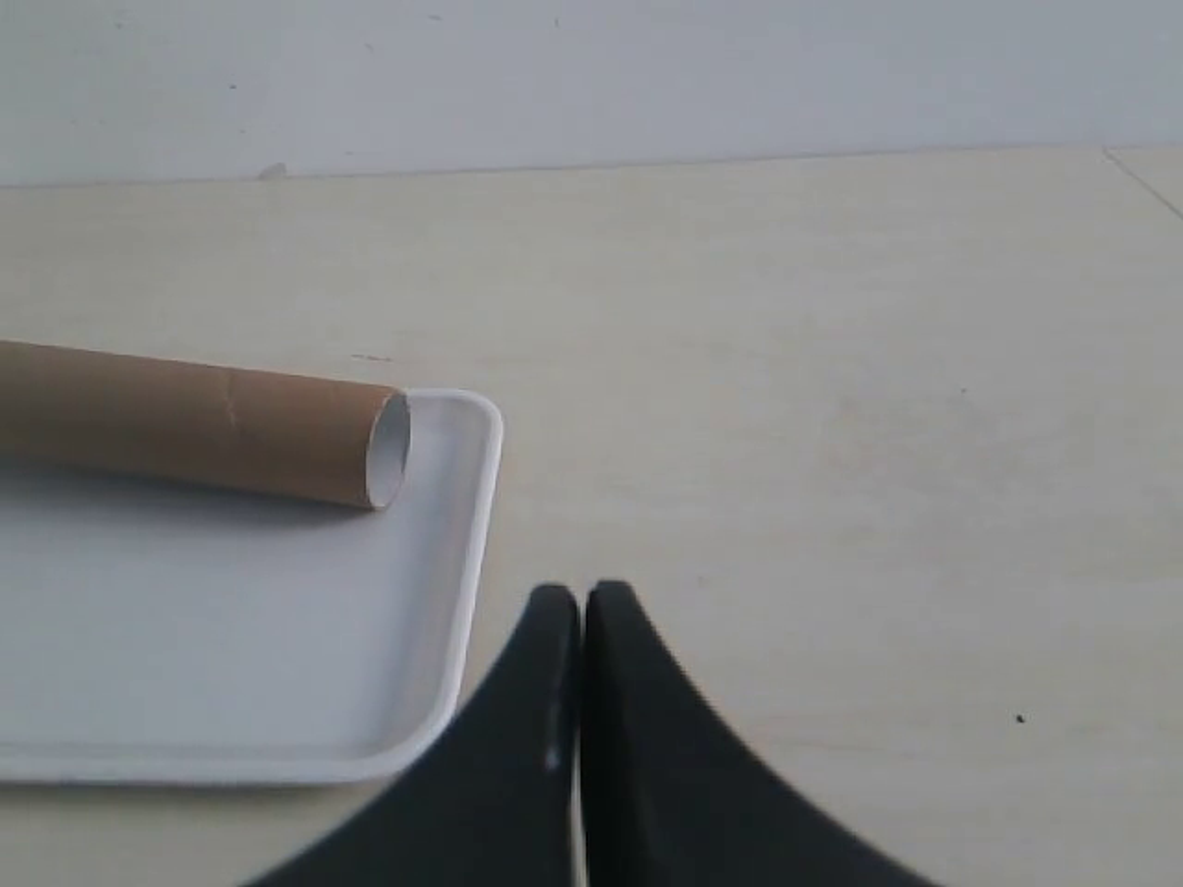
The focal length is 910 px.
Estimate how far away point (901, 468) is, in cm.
38.5
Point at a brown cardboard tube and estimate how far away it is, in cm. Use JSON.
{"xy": [219, 425], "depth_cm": 35.9}
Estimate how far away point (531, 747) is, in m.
0.078
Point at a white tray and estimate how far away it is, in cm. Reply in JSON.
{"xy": [198, 636], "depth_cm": 32.8}
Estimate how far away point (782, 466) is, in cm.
39.0
